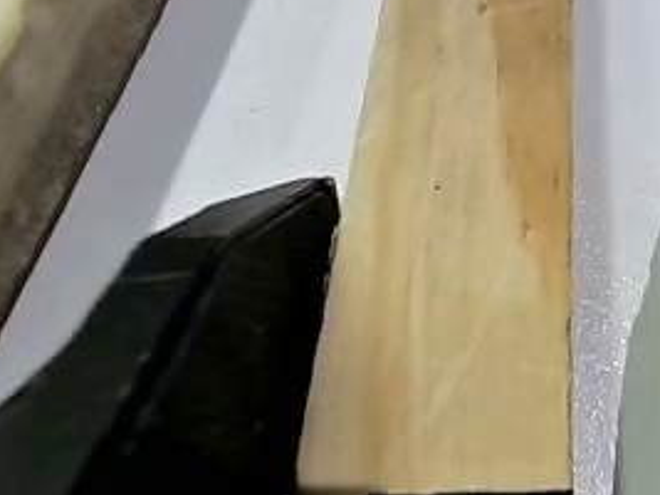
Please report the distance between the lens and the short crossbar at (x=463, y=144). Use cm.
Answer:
~8.7 centimetres
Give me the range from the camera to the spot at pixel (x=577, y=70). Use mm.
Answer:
~107 millimetres
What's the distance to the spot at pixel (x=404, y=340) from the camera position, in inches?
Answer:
~3.0 inches
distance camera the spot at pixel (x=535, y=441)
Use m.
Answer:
~0.069 metres
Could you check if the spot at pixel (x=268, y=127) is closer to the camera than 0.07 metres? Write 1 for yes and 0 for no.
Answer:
0
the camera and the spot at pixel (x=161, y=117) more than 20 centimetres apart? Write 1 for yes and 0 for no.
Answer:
0
